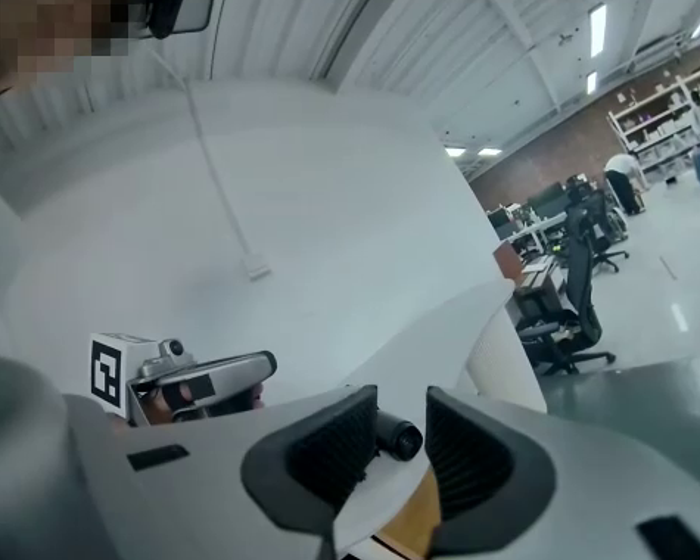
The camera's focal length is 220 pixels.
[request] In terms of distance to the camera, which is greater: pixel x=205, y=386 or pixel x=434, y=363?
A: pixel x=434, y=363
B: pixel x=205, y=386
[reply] A
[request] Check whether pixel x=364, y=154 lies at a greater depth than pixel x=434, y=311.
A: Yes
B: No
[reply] A
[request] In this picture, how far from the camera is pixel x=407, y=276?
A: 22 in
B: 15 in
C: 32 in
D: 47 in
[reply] D
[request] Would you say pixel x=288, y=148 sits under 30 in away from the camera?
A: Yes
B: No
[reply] B
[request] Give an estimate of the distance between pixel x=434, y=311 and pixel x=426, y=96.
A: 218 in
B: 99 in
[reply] B
